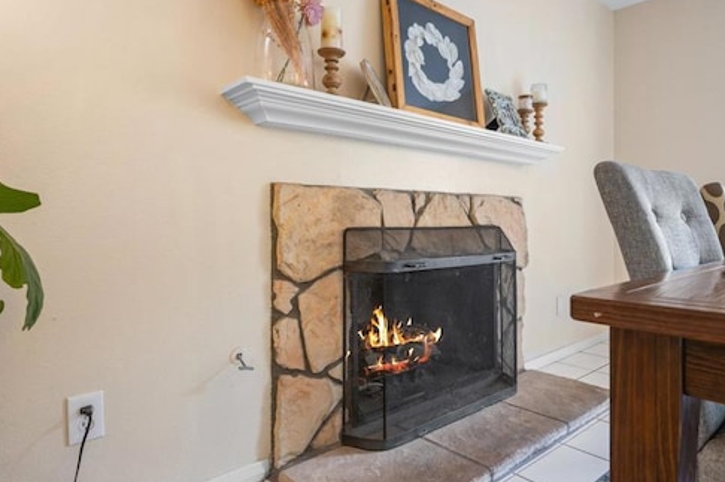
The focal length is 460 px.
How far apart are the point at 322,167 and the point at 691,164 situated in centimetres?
275

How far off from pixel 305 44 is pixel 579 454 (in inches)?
71.5

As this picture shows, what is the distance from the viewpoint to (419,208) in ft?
6.53

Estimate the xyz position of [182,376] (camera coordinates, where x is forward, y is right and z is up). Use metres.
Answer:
(1.45, -0.54, -0.41)

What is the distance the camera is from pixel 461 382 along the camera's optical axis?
2.01 metres

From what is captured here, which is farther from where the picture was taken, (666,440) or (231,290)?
(231,290)

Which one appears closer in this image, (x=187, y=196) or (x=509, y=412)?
(x=187, y=196)

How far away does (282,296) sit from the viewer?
5.31 ft

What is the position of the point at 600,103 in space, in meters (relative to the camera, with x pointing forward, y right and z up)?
(3.23, 1.75, 1.01)

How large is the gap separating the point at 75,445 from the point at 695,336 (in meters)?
1.45

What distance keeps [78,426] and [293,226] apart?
2.68ft

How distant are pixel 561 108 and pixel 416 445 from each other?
2297 mm

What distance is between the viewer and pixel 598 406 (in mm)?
1941

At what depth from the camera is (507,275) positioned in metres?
2.19

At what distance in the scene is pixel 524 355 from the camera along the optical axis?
251 centimetres

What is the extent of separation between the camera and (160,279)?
141 centimetres

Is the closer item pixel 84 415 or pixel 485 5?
pixel 84 415

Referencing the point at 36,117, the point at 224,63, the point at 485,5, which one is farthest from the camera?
the point at 485,5

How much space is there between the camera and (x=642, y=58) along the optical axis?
3221mm

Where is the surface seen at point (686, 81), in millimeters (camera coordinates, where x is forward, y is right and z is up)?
(3013, 2264, 1113)

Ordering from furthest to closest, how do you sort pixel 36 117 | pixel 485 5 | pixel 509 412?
pixel 485 5 → pixel 509 412 → pixel 36 117

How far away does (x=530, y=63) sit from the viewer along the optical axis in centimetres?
265

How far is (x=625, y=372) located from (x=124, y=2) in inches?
60.2
